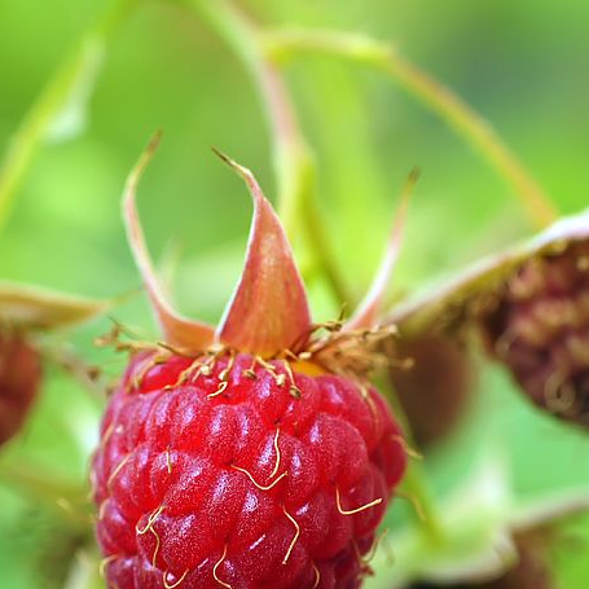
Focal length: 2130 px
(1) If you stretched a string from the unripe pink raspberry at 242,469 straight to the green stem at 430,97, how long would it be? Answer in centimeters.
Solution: 3.3cm.
